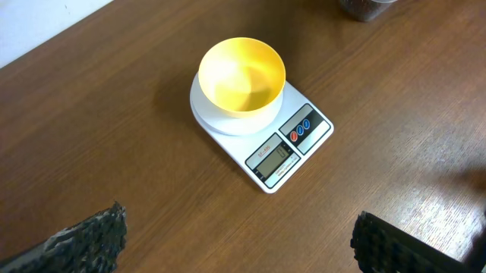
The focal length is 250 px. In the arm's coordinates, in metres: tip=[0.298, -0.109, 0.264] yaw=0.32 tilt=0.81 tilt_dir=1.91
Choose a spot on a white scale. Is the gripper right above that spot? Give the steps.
White scale: at (269, 141)
Where the gripper would land: (244, 227)
Offset right in the image ≈ 0.036 m
Offset up in the image ≈ 0.123 m
Image right, in the arm's axes = (cos(yaw), sin(yaw)) = (cos(0.32), sin(0.32)) = (0.949, 0.315)
Image up, in the arm's axes = (-sin(yaw), cos(yaw)) = (-0.315, 0.949)
Move = offset right × image right + offset up × image up = 0.036 × (0.949, 0.315) + 0.123 × (-0.315, 0.949) = (-0.005, 0.128) m
Goal = tip + move = (0.298, -0.109) + (-0.005, 0.128) = (0.293, 0.019) m
Length of the move = √((-0.005)² + 0.128²) = 0.128 m
Lined up (within 0.02 m)? 0.128 ≥ 0.02, so no
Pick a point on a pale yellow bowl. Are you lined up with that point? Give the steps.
Pale yellow bowl: at (241, 68)
Where the gripper would land: (244, 227)
Offset right in the image ≈ -0.007 m
Offset up in the image ≈ 0.236 m
Image right, in the arm's axes = (cos(yaw), sin(yaw)) = (cos(0.32), sin(0.32)) = (0.949, 0.315)
Image up, in the arm's axes = (-sin(yaw), cos(yaw)) = (-0.315, 0.949)
Move = offset right × image right + offset up × image up = -0.007 × (0.949, 0.315) + 0.236 × (-0.315, 0.949) = (-0.081, 0.222) m
Goal = tip + move = (0.298, -0.109) + (-0.081, 0.222) = (0.217, 0.113) m
Length of the move = √((-0.081)² + 0.222²) = 0.236 m
Lined up (within 0.02 m)? 0.236 ≥ 0.02, so no
